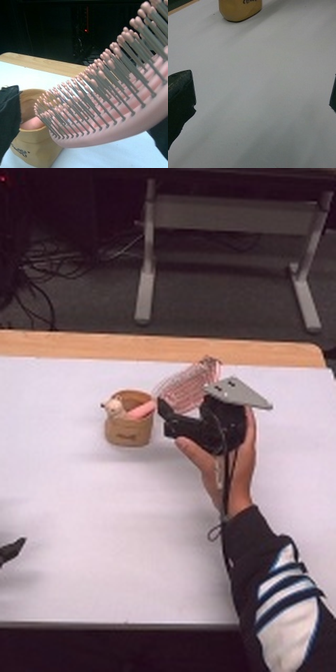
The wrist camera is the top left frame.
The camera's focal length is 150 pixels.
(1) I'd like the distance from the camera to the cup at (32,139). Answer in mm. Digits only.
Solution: 151
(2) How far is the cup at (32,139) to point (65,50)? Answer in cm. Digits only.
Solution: 149.7
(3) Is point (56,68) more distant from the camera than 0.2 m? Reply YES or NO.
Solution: YES
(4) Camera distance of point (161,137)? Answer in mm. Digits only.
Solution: 85
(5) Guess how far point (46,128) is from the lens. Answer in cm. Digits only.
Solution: 15.1
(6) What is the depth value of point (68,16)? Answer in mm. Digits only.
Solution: 1377
